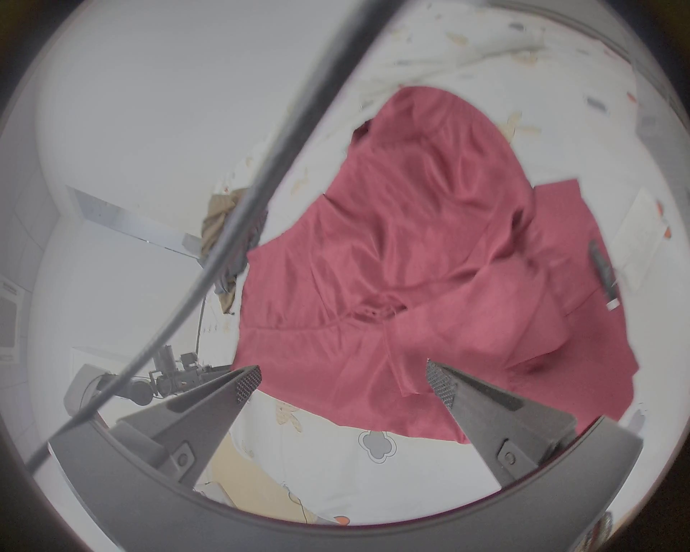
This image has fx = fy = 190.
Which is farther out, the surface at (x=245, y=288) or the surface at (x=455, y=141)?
the surface at (x=245, y=288)

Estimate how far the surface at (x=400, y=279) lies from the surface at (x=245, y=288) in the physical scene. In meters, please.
approximately 0.444 m

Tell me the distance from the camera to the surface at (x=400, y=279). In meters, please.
approximately 0.197 m

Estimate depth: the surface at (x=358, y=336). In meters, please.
approximately 0.211 m

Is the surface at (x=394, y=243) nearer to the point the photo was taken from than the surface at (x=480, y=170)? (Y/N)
N

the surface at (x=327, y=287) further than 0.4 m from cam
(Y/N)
N

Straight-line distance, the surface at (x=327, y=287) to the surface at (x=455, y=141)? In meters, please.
approximately 0.249 m

